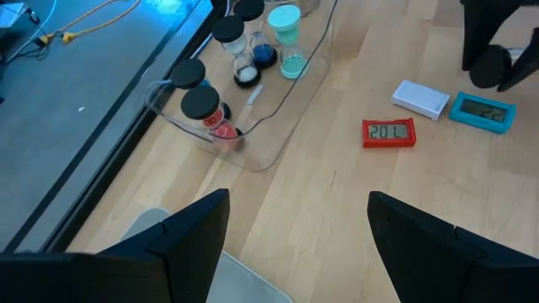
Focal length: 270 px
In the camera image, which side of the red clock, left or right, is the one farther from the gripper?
Right.

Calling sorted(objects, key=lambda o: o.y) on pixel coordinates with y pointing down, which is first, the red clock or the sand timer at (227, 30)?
The sand timer.

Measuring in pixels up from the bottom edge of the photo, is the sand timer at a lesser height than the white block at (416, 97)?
No.

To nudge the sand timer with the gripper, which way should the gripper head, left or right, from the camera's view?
Left.

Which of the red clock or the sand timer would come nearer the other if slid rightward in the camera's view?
The sand timer.

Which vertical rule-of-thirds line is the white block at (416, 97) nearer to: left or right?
Right.

